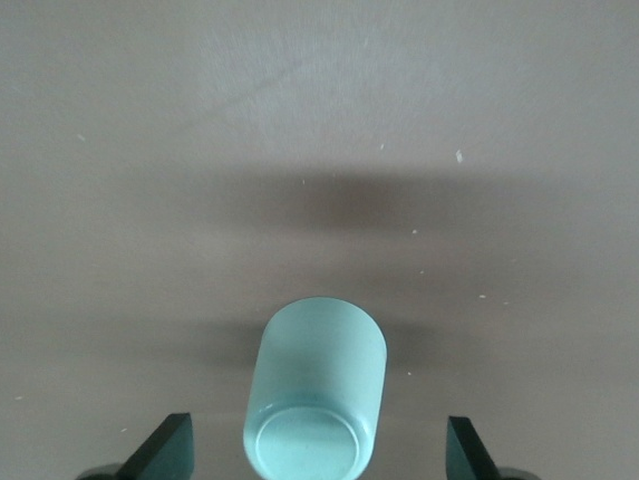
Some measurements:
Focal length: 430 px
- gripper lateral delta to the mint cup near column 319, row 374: 0.1 inches left.
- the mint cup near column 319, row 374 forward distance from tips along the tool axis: 0.7 inches.
